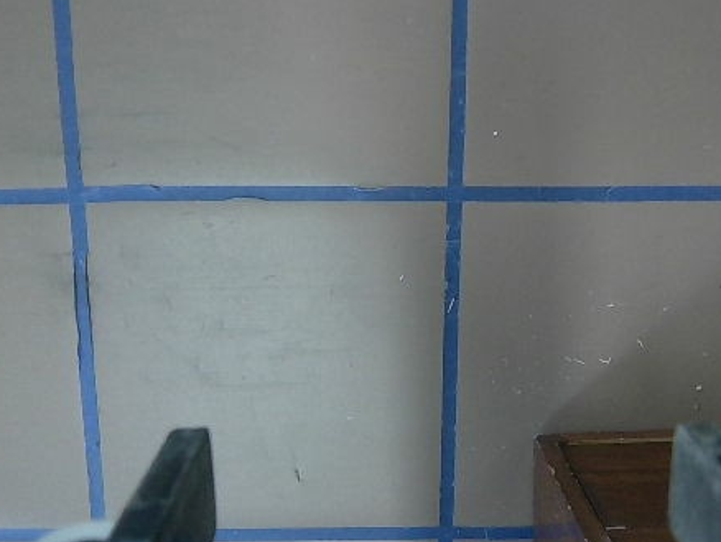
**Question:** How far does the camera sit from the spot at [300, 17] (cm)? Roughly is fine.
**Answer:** 46 centimeters

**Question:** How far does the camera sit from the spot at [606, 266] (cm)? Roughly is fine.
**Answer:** 49 centimeters

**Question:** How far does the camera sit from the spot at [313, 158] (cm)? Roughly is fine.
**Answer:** 48 centimeters

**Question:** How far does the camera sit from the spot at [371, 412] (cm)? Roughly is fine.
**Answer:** 51 centimeters

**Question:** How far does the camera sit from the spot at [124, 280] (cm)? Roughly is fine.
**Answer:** 50 centimeters

